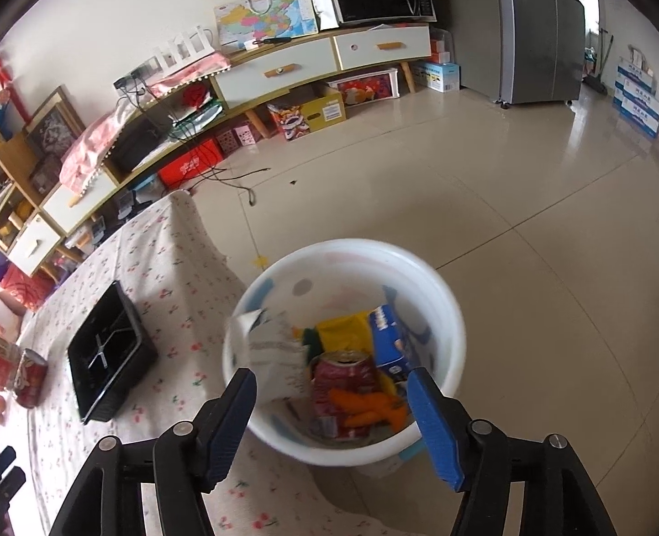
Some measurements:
Quick one: point [229, 423] nearer the lens than point [365, 517]?
yep
Do you think the white bin @ [450, 336] or the red can @ [345, 377] is closer to the camera?
the white bin
What is the depth separation between point [428, 398] and the orange peel @ [367, 406], the farther of the two?
approx. 15.2 centimetres
i need the depth for point [211, 362]
approx. 21.6 centimetres
Please determine how far apart the orange peel @ [367, 406] and the white bin @ [450, 336] are.
approx. 10.5 centimetres
distance from camera to point [142, 305]?
approx. 26.2 centimetres
Depth of point [154, 99] from the viewer?
approx. 75.9 centimetres
